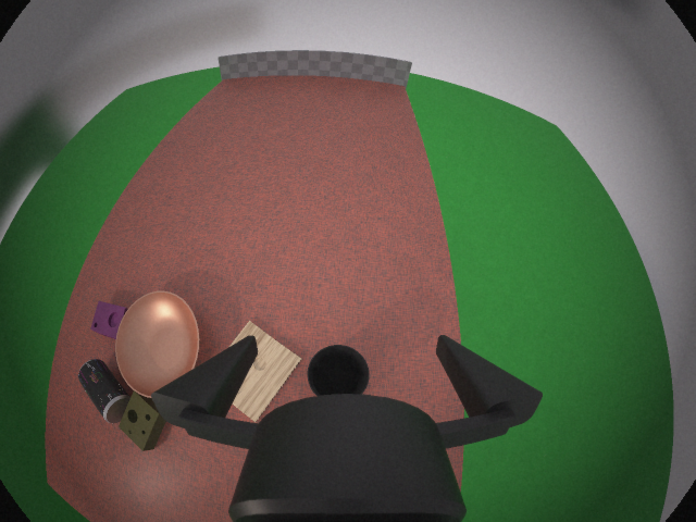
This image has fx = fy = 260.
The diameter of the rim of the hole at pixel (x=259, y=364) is 0.022 m.
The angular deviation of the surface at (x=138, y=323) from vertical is 46°.
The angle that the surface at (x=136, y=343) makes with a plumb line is 53°.
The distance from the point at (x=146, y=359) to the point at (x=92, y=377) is 0.122 m.
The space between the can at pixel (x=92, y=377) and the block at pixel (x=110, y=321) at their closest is 0.052 m.
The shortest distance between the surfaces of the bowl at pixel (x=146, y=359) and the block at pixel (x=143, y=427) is 0.010 m.
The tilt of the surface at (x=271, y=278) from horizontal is 0°.
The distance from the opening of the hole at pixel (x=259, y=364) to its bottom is 0.004 m.
